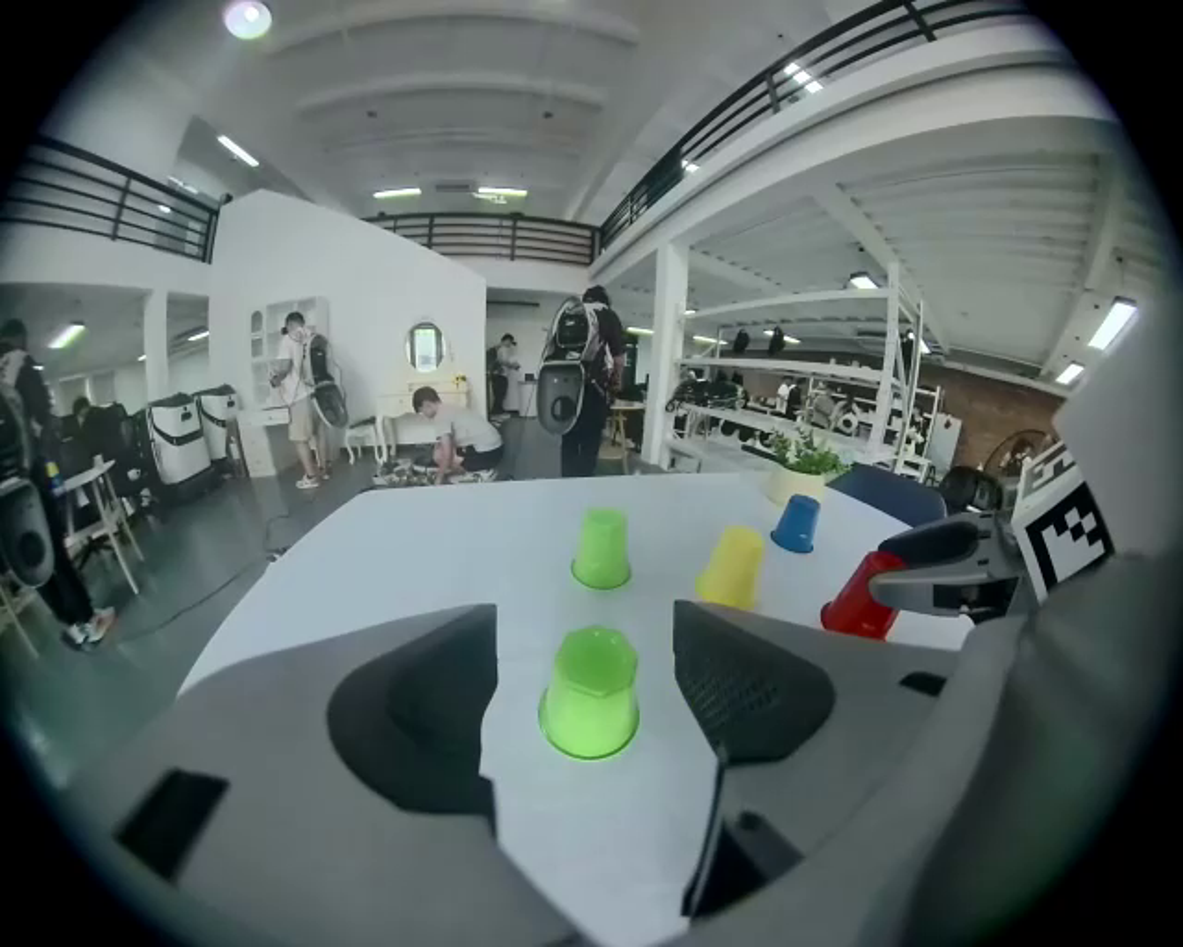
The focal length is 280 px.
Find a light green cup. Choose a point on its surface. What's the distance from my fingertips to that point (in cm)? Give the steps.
Where the fingertips would meet: pixel (606, 594), depth ~ 11.0 cm
Light green cup: pixel (601, 557), depth ~ 29.7 cm
Forward = object depth - fingertip depth = 29.7 - 11.0 = 18.7 cm
Right of the fingertips ~ 0.8 cm
Down from the fingertips ~ 4.7 cm
Total distance = sqrt(forward**2 + right**2 + down**2) = sqrt(18.7**2 + 0.8**2 + 4.7**2) = 19.3 cm
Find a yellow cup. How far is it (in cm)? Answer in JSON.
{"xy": [729, 579], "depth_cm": 26.9}
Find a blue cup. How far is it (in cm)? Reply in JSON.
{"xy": [799, 520], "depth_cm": 36.6}
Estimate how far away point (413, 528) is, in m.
0.40
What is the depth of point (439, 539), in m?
0.38
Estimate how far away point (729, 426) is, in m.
2.85
